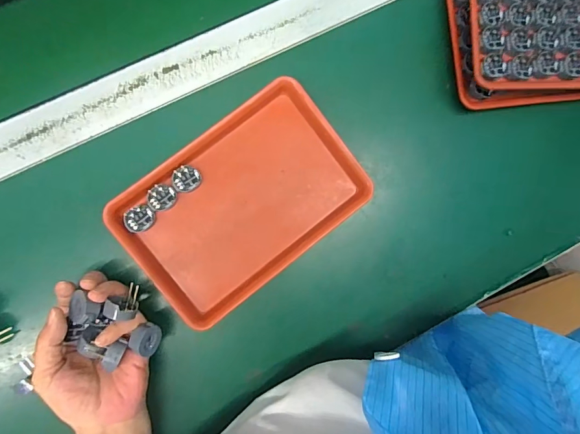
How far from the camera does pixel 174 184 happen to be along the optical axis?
0.385 m

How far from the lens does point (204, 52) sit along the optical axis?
40.1 cm

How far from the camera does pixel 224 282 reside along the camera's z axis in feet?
1.313

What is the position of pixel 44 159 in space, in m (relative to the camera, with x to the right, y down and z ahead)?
(-0.244, -0.058, 0.380)

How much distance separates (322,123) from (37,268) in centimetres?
32.5

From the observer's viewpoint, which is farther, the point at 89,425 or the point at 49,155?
the point at 49,155

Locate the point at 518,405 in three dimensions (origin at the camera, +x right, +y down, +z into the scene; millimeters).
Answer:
(145, 120, 242)

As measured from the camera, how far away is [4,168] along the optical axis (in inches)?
14.80

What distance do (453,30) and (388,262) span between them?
0.866 feet

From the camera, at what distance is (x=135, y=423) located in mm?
344

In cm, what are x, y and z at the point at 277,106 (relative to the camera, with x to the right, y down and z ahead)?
(-1.3, -11.5, 39.5)

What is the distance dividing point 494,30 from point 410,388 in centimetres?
36.2

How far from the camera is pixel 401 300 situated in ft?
1.392

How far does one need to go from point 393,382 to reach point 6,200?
393 mm

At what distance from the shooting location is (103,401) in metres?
0.330

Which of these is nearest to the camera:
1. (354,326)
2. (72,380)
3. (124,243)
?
(72,380)

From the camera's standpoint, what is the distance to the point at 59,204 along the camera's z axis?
388mm

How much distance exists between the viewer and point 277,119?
39.8 centimetres

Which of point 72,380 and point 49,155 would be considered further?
point 49,155

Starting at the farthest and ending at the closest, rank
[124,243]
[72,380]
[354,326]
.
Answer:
[354,326] → [124,243] → [72,380]

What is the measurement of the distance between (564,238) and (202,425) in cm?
45.8

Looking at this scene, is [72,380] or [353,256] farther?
[353,256]

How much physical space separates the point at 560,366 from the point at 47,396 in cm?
37.3
